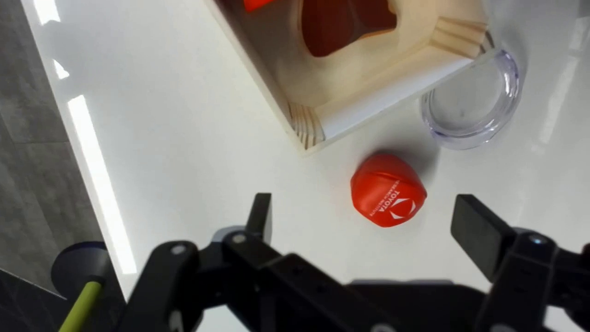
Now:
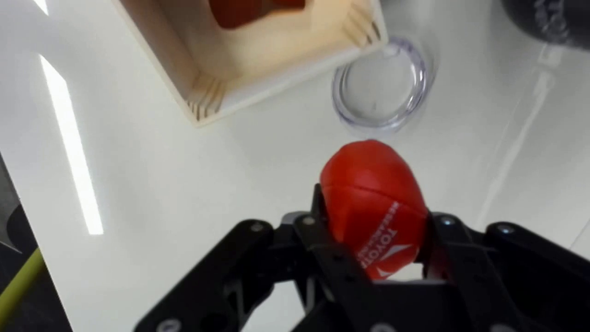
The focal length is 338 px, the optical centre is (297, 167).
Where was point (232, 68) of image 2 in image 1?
[320, 94]
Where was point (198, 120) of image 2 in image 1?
[306, 148]
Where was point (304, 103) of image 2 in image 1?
[390, 121]
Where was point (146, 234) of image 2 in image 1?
hidden
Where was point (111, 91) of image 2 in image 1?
[201, 130]
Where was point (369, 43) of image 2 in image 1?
[483, 53]
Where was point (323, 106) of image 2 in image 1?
[410, 122]
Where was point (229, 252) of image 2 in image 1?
on the gripper
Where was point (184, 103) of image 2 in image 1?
[293, 134]
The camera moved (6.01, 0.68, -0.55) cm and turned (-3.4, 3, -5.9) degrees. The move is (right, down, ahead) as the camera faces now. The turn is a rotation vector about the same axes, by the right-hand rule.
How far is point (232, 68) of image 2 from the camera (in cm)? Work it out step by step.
Match in image 1: (320, 94)
Lens distortion: small
With the camera's turn undone = (320, 94) rotated by (3.4, -3, 5.9) degrees = (311, 75)
Shift in x = 311 − 232 = 79 px
Pixels from centre = 311 − 297 = 14 px
Depth = (focal length × move right − pixels from centre × move ahead) / shift = (338 × 6.01 − 14 × (-0.55)) / 79 = (2031.38 − (-7.7)) / 79 = 2039.08 / 79 = 25.8 cm
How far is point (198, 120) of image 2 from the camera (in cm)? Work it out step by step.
Match in image 1: (306, 148)
Lens distortion: small
With the camera's turn undone = (306, 148) rotated by (3.4, -3, 5.9) degrees = (291, 128)
Shift in x = 291 − 198 = 93 px
Pixels from centre = 291 − 297 = -6 px
Depth = (focal length × move right − pixels from centre × move ahead) / shift = (338 × 6.01 − (-6) × (-0.55)) / 93 = (2031.38 − 3.3) / 93 = 2028.08 / 93 = 21.8 cm
